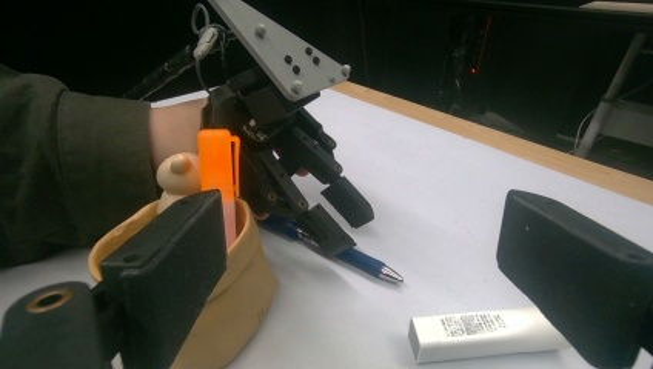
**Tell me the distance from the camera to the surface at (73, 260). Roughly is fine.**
About 25cm

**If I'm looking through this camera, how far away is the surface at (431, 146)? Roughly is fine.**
About 41cm

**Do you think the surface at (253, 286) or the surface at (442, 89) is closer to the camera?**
The surface at (253, 286)

